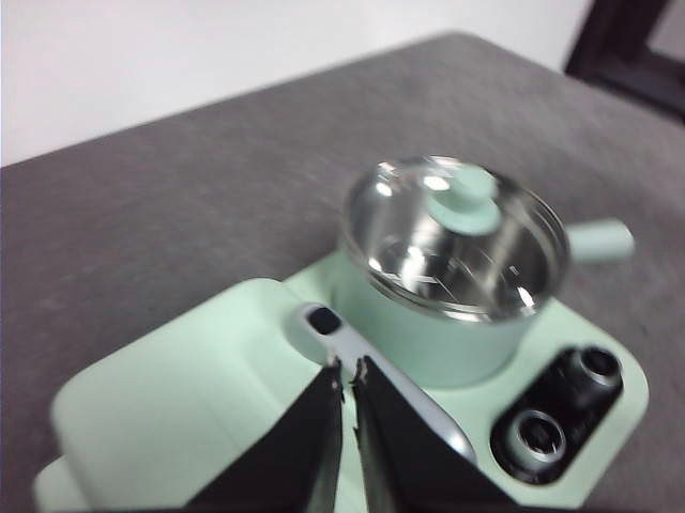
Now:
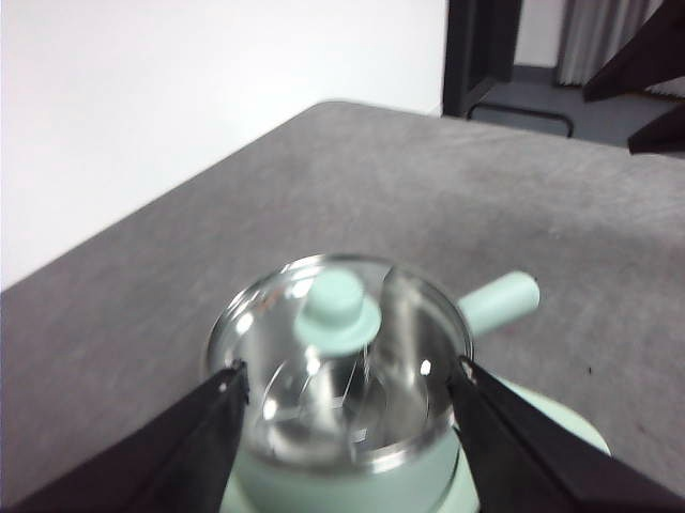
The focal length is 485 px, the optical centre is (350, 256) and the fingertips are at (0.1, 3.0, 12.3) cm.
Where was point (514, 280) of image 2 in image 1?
[612, 225]
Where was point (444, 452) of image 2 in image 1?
[511, 334]
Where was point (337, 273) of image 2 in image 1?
[476, 169]
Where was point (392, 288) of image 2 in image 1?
[505, 204]
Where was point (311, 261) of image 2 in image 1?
[448, 160]
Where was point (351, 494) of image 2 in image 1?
[432, 330]
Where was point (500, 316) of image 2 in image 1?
[592, 252]
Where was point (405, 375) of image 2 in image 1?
[487, 278]
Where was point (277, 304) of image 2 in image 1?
[407, 186]
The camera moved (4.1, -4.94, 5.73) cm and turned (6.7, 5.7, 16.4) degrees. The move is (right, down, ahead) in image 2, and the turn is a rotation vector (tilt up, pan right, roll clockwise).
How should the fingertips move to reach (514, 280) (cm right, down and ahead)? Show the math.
Match in image 1: (612, 225)
Lens distortion: small
With the camera's turn undone = (612, 225) rotated by (-6.7, -5.7, -16.4) degrees = (541, 219)
Shift in y = 219 - 280 = -61 px
Pixels from centre = 219 - 256 = -37 px
Depth = (focal length * move down - pixels from centre * move ahead) / shift = (485 * (-4.94) - (-37) * 5.73) / (-61) = (-2395.9 - (-212.01)) / (-61) = -2183.89 / (-61) = 35.8 cm
Right of the camera = (x - centre x) * depth / focal length = (514 - 350) * 35.8 / 485 = 12.1 cm
Down from the camera = (y - centre y) * depth / focal length = (280 - 256) * 35.8 / 485 = 1.8 cm
From the fingertips = (right, down, depth) - fingertips = (12.1, 1.8, 35.8) - (0.1, 3.0, 12.3) = (12.0, -1.2, 23.5) cm
Would closing now pinch that exact spot? no
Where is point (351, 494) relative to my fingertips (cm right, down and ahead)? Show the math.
Match in image 1: (432, 330)
Lens distortion: small
With the camera's turn undone = (432, 330) rotated by (-6.7, -5.7, -16.4) degrees = (411, 367)
Shift in y = 367 - 494 = -127 px
Pixels from centre = 367 - 256 = 111 px
Depth = (focal length * move down - pixels from centre * move ahead) / shift = (485 * (-4.94) - 111 * 5.73) / (-127) = (-2395.9 - 636.03) / (-127) = -3031.93 / (-127) = 23.9 cm
Right of the camera = (x - centre x) * depth / focal length = (351 - 350) * 23.9 / 485 = 0.0 cm
Down from the camera = (y - centre y) * depth / focal length = (494 - 256) * 23.9 / 485 = 11.7 cm
From the fingertips = (right, down, depth) - fingertips = (0.0, 11.7, 23.9) - (0.1, 3.0, 12.3) = (-0.1, 8.7, 11.6) cm
Would closing now pinch that exact spot? no
